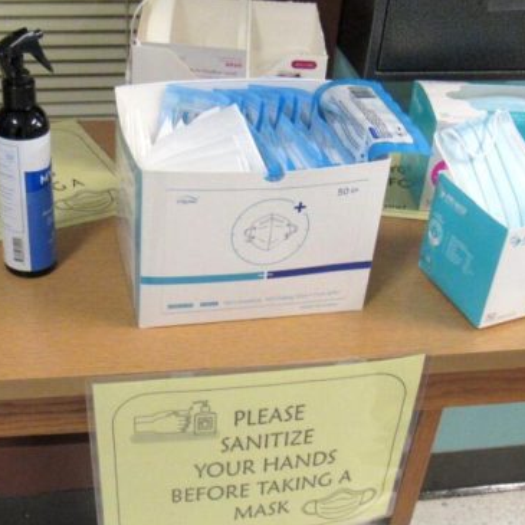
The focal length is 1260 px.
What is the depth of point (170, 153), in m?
1.012
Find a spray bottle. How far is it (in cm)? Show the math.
Position in the image: (25, 160)
Opposite edges: (16, 30), (30, 275)
Size in pixels = sqrt((30 - 16)**2 + (275 - 30)**2) = 245 px
Actual size ~ 20.4 cm
Distance = focal length * actual size / size in pixels = 1260 * 20.4 / 245 = 104.9 cm
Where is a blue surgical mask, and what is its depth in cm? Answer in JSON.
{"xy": [496, 169], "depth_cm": 110.6}
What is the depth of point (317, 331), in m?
1.086
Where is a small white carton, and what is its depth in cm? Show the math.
Position in the image: (242, 232)
Opposite edges: (121, 212), (371, 252)
Size in pixels = sqrt((371 - 121)**2 + (252 - 212)**2) = 253 px
Actual size ~ 20.9 cm
Distance = focal length * actual size / size in pixels = 1260 * 20.9 / 253 = 104.1 cm
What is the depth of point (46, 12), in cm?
144.5
